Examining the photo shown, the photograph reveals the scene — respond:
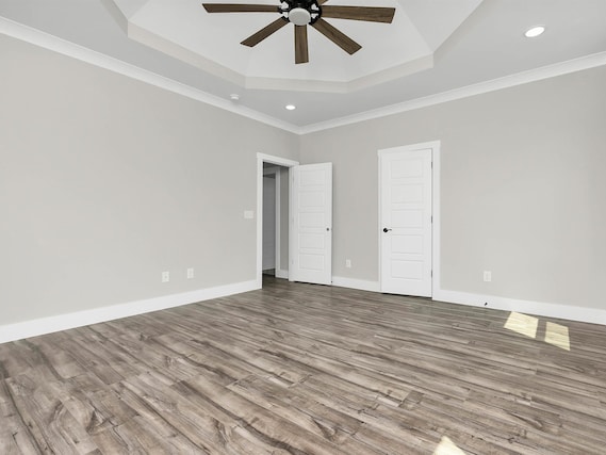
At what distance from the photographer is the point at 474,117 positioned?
13.2 feet

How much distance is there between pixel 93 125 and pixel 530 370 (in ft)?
14.7

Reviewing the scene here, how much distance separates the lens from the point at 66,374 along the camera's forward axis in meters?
2.30

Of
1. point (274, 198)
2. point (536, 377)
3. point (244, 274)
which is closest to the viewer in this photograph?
point (536, 377)

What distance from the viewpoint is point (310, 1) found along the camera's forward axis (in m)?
2.35

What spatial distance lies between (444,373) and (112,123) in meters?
3.95

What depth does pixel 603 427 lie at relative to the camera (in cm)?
159

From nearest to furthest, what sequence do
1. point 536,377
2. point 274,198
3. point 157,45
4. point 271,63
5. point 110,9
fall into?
point 536,377 → point 110,9 → point 157,45 → point 271,63 → point 274,198

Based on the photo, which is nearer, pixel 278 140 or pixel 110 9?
pixel 110 9

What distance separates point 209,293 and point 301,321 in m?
1.62

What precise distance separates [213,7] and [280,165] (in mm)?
3486

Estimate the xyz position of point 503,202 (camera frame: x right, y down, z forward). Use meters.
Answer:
(2.41, -0.29, 3.80)

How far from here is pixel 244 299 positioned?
4409 mm

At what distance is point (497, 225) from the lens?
3840 mm

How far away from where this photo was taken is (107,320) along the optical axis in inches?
138

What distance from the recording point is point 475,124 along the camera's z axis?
4.01 meters

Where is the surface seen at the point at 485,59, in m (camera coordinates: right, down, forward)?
(1.92, -1.77, 3.34)

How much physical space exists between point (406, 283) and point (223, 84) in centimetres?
362

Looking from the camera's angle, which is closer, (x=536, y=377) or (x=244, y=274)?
(x=536, y=377)

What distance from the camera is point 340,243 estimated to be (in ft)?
17.5

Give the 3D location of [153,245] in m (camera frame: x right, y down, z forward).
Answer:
(-1.77, 0.22, 3.93)

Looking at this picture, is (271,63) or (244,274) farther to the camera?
(244,274)

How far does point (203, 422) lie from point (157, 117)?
3.45 m
